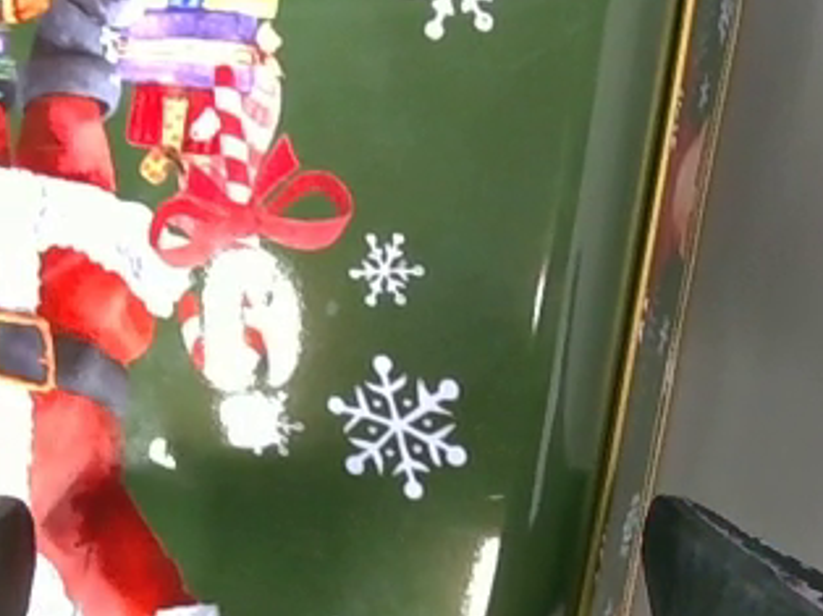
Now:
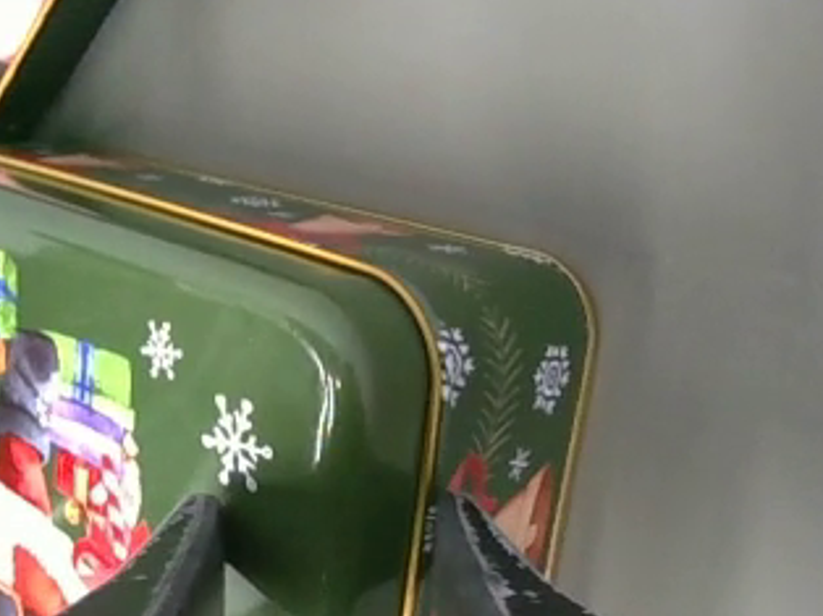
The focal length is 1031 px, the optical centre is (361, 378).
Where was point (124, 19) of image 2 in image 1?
out of view
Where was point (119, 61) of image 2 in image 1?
out of view
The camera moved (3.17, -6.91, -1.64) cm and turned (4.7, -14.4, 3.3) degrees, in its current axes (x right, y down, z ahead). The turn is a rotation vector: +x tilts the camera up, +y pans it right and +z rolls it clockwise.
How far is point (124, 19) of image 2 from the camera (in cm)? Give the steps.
Match in image 1: out of view, so can't triangulate
Estimated depth ≈ 24.4 cm
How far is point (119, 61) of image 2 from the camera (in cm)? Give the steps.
Match in image 1: out of view, so can't triangulate
Estimated depth ≈ 24.8 cm
